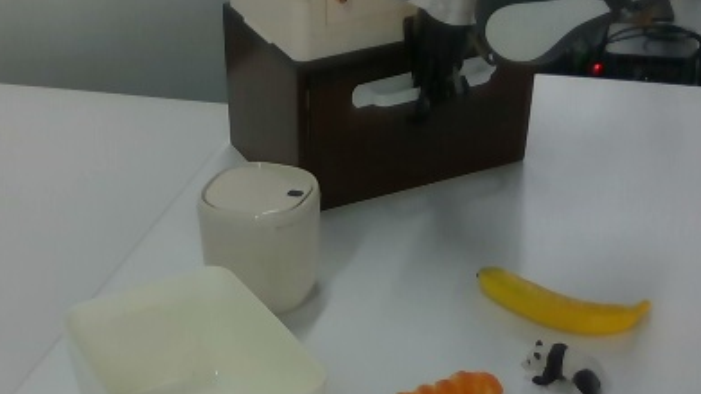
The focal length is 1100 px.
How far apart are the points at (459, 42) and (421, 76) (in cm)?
11.8
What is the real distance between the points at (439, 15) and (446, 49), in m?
0.057
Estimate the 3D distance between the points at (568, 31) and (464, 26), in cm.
20.7
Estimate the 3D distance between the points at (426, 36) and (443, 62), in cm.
4.6
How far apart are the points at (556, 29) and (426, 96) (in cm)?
32.0
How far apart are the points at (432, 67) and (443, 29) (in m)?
0.077
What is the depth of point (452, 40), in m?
1.252
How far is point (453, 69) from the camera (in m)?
1.293
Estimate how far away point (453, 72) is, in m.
1.294
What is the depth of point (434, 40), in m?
1.259
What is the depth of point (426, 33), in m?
1.259
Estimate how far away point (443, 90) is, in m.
1.317
